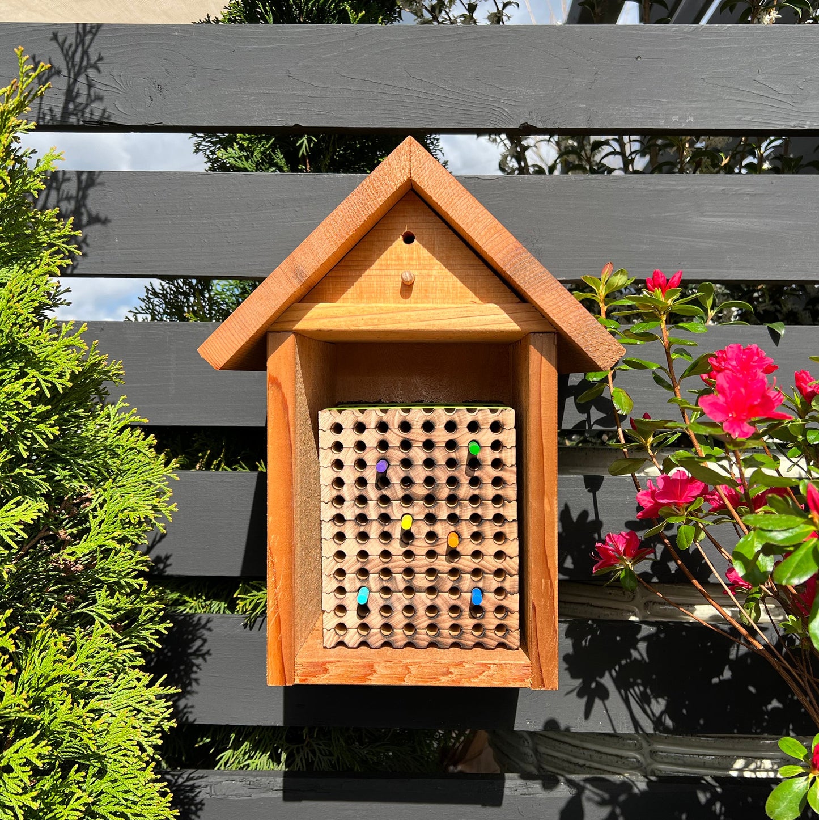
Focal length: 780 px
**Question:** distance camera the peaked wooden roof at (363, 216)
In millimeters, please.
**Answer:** 510 mm

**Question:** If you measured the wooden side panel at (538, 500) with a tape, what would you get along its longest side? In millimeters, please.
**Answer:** 235 mm

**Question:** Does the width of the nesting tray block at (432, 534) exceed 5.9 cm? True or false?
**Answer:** true

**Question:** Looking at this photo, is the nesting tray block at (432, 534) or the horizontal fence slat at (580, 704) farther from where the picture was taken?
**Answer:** the horizontal fence slat

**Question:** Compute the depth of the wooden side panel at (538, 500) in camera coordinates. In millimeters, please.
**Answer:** 520 mm

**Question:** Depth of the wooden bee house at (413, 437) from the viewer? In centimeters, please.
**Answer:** 53.4 cm

